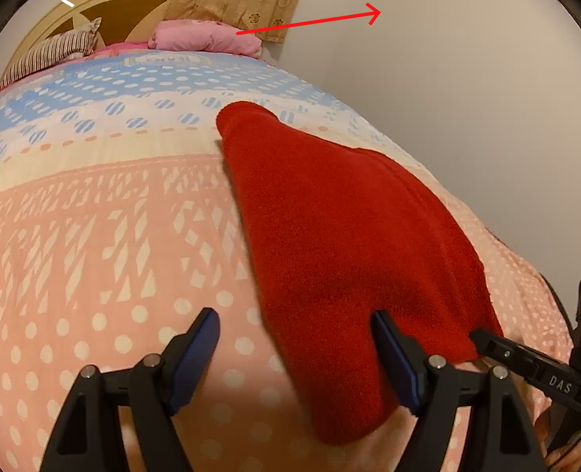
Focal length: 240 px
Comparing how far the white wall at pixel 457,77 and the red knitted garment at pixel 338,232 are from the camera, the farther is the white wall.
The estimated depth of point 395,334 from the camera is nine centimetres.
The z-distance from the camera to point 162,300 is ten centimetres.
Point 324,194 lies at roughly fourteen centimetres from the camera.
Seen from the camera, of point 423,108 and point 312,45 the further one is point 312,45.
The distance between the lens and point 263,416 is eight centimetres.
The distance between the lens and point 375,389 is eight centimetres.
